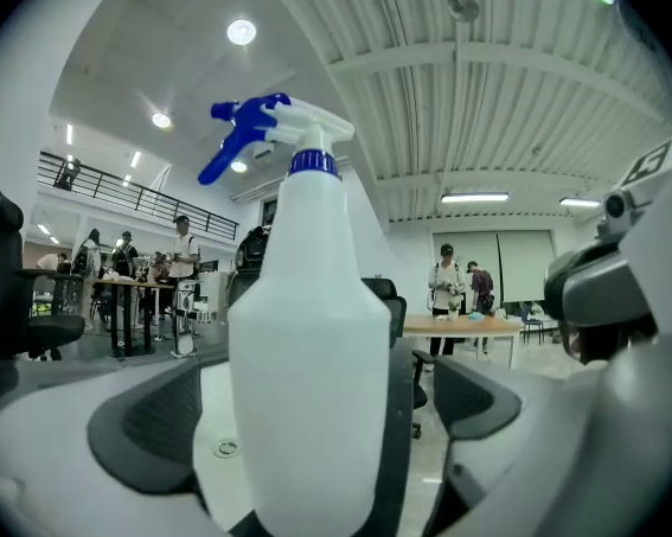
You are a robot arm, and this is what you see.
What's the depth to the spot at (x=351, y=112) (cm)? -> It's 127.0 cm away.
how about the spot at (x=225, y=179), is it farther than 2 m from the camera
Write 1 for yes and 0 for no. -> 1
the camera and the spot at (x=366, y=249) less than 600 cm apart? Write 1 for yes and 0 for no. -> 1
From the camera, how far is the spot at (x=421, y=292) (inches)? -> I'd say 143.1 in.
